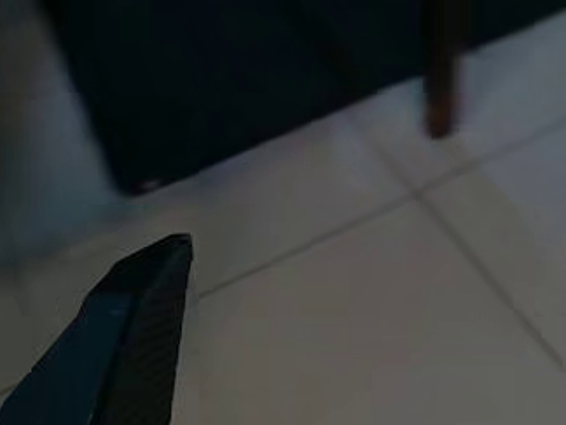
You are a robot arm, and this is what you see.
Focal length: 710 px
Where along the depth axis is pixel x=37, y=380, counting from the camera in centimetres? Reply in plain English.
Looks like 7.6 centimetres.
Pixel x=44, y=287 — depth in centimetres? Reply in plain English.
That's 96.3 centimetres.
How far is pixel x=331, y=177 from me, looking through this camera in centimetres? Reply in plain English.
101.6 centimetres from the camera.
